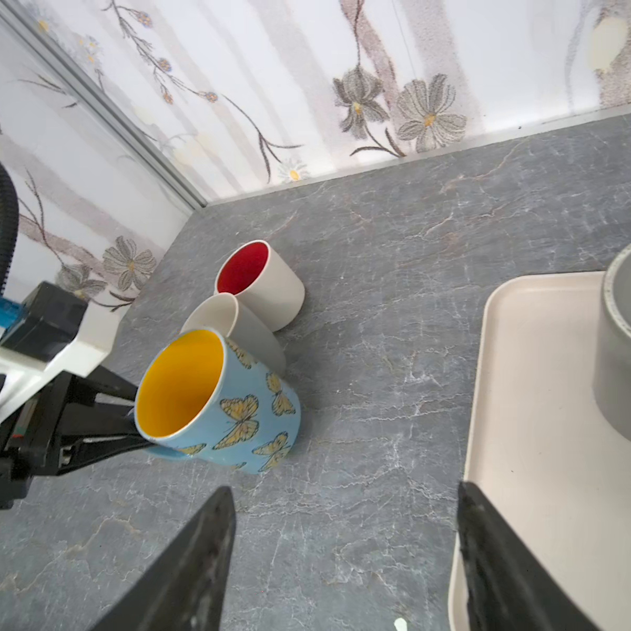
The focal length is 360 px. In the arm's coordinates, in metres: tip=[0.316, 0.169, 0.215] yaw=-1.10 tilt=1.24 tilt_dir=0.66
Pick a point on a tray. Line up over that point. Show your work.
Tray: pixel (536, 437)
Going straight down, the gripper lands at: (497, 581)
Gap right in the picture ≈ 0.050 m
Gap up in the picture ≈ 0.077 m
Picture right, in the arm's axes = (cos(yaw), sin(yaw)) = (cos(-1.10), sin(-1.10)) = (0.454, -0.891)
Picture up, in the arm's axes = (-sin(yaw), cos(yaw)) = (0.891, 0.454)
Move = gap right · picture right + gap up · picture up = 0.050 · (0.454, -0.891) + 0.077 · (0.891, 0.454) = (0.091, -0.010) m
Goal = tip + move = (0.316, 0.169) + (0.091, -0.010) = (0.407, 0.159) m
Distance to move = √(0.091² + (-0.010)²) = 0.092 m
Lined up already (within 0.02 m)? 0.092 ≥ 0.02, so no
